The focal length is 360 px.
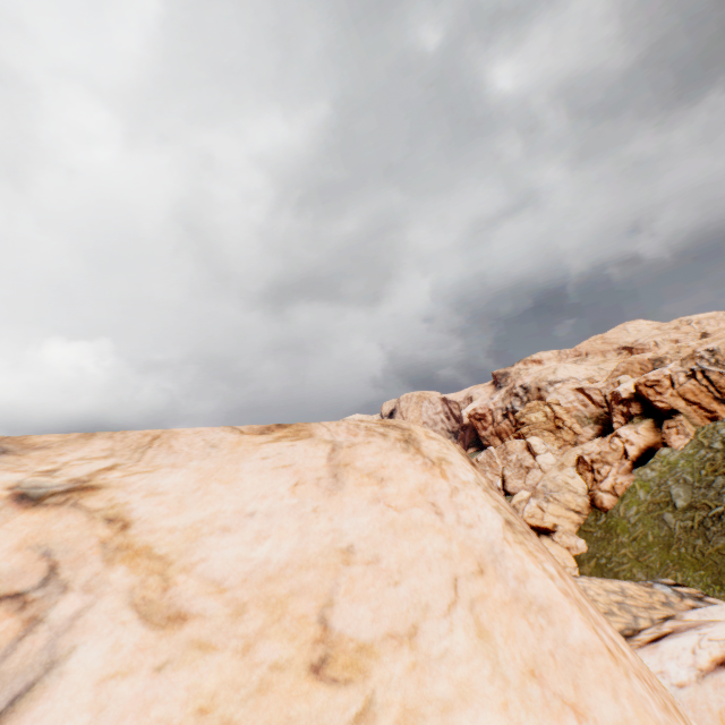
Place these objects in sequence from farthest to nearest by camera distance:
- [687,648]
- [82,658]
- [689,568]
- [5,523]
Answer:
[689,568], [687,648], [5,523], [82,658]

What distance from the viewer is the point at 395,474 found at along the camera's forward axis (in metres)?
5.67

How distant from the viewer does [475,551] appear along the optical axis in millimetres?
4594

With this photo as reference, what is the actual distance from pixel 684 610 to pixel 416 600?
7.56m

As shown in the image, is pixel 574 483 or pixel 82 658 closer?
pixel 82 658

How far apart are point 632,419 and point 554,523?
13.4 m

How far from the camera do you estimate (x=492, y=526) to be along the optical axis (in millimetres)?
5102

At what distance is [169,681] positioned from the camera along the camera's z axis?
2830 mm

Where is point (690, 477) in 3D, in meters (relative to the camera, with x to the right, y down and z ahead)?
(25.43, 8.92, 28.11)

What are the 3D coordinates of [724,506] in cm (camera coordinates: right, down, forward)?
(2413, 963, 2417)

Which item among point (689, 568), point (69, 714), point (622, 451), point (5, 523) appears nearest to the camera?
point (69, 714)

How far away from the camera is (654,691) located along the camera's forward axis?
384 centimetres

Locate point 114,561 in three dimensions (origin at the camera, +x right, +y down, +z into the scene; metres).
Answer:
(-2.37, 1.90, 3.47)

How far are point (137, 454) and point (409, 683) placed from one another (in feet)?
13.4

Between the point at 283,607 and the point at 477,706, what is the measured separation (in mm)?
1852

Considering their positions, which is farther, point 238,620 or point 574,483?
point 574,483

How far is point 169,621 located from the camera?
3154 millimetres

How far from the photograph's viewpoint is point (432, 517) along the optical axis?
16.3ft

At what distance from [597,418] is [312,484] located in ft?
155

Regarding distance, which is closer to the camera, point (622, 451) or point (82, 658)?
point (82, 658)

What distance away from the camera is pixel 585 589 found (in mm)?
8281

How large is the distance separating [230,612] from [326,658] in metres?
0.95

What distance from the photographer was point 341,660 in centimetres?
316
